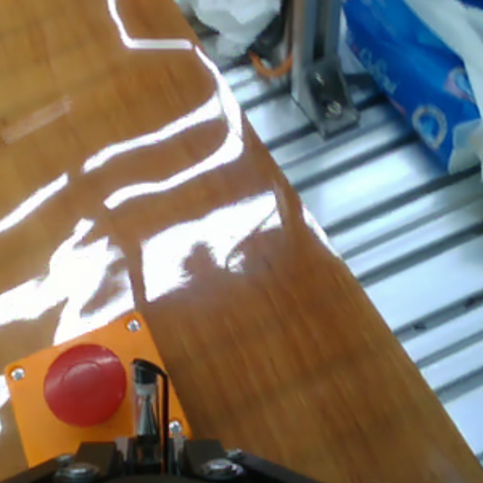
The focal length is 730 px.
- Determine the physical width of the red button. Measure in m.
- 0.04 metres.
